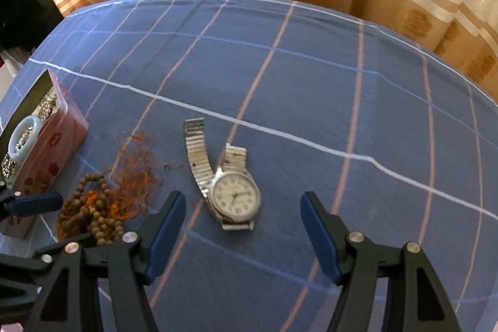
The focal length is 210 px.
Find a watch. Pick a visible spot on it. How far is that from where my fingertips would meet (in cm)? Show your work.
Where the fingertips would meet: at (241, 198), depth: about 12.9 cm
Watch: at (231, 194), depth: about 13.5 cm
Ahead = object depth - fingertip depth = 13.5 - 12.9 = 0.6 cm
Right of the fingertips: about -0.6 cm
Down from the fingertips: about -0.2 cm
Distance = sqrt(ahead^2 + right^2 + down^2) = sqrt(0.6^2 + (-0.6)^2 + (-0.2)^2) = 0.9 cm
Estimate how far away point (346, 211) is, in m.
0.127
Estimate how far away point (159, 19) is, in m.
0.259
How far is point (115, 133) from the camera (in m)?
0.183
